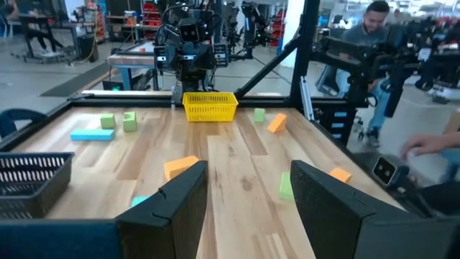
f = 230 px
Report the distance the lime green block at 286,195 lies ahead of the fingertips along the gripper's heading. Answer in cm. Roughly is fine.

around 23 cm

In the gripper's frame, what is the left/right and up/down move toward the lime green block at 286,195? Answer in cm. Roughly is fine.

8 cm to the right, then 18 cm down

